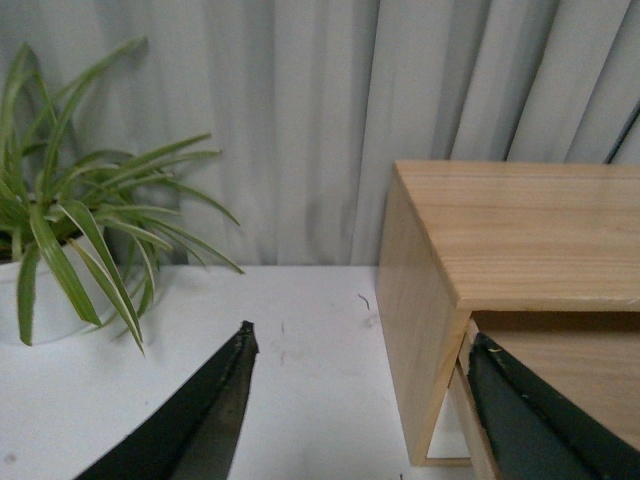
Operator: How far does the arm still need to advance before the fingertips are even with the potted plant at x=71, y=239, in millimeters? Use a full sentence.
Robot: The axial distance from the jaws to the potted plant at x=71, y=239 is 300 mm.
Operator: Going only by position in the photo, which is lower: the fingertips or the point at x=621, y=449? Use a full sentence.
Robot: In the photo, the point at x=621, y=449 appears lower than the fingertips.
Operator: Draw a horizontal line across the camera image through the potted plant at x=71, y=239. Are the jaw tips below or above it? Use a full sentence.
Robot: In the camera image, the jaw tips are below the potted plant at x=71, y=239.
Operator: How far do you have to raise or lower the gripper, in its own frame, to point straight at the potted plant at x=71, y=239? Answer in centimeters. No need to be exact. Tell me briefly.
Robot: Go 14 cm down.
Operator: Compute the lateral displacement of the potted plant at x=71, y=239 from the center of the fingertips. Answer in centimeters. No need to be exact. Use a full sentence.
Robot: The sideways correction needed to align the end effector with the potted plant at x=71, y=239 is 28 cm to the left.
